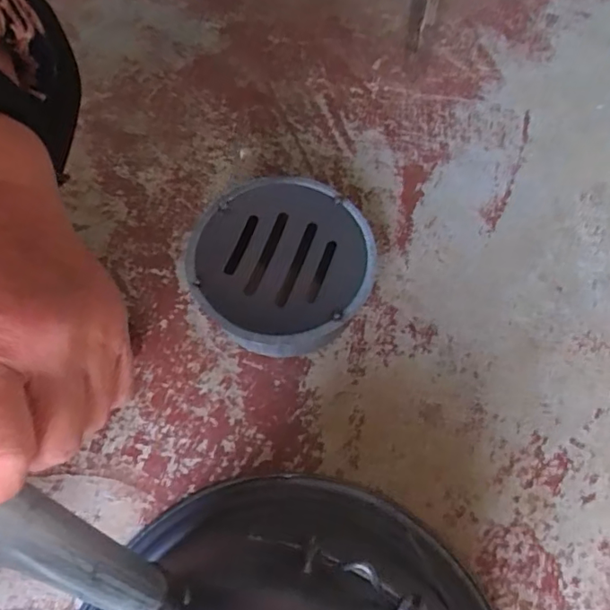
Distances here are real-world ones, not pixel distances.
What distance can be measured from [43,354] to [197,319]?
0.450 m

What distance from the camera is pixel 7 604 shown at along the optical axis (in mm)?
520

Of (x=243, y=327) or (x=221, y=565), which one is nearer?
(x=221, y=565)

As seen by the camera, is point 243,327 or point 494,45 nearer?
point 243,327

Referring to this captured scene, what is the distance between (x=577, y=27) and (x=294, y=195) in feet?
1.875

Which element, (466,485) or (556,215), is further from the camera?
(556,215)

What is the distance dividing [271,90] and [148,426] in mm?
531

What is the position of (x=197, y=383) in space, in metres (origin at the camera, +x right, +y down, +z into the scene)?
(-0.120, 0.088, 0.605)

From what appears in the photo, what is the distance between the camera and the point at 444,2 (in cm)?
81.4

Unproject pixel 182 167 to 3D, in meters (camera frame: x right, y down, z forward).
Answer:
(-0.168, -0.189, 0.739)

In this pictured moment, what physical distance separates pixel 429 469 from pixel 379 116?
48.5 cm

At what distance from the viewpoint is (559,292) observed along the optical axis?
0.635 m

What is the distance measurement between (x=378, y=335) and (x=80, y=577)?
41.9 centimetres

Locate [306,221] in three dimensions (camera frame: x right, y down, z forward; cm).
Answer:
(0.2, -9.6, 61.5)

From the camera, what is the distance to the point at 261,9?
89.2 centimetres

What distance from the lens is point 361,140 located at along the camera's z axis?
2.457 ft

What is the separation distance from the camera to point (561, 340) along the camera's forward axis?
611mm

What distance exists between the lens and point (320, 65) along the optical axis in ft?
2.643

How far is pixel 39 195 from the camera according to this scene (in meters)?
0.232

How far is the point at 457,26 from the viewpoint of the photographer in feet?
2.743

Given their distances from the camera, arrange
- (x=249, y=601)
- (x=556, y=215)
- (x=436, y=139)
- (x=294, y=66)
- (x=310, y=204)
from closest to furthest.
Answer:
(x=249, y=601)
(x=310, y=204)
(x=556, y=215)
(x=436, y=139)
(x=294, y=66)

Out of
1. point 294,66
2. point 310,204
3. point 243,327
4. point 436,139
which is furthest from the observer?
point 294,66

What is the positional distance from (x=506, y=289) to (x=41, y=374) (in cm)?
55.4
